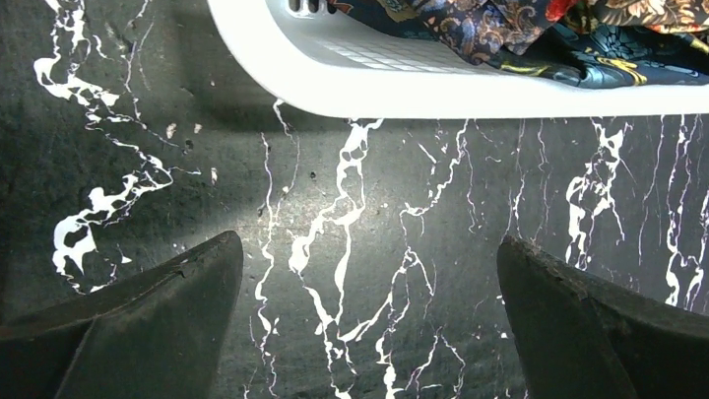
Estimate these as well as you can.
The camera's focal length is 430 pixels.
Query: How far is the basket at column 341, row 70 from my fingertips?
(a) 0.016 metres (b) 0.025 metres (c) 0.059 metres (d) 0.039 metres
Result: (c) 0.059 metres
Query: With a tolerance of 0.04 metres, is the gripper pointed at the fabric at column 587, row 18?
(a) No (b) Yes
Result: (a) No
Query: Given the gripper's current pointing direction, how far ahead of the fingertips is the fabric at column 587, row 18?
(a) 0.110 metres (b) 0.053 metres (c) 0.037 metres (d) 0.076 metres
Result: (d) 0.076 metres
